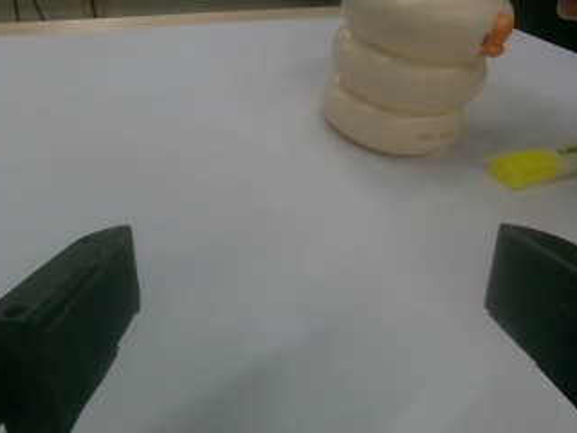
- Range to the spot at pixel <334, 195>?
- approx. 23.1cm
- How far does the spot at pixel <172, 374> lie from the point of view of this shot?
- approx. 14.2cm
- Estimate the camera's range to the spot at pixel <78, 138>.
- approx. 23.2cm
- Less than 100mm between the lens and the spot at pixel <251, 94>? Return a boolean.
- false
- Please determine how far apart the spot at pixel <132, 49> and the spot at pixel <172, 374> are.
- approx. 29.4cm
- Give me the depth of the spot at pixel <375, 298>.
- approx. 18.2cm
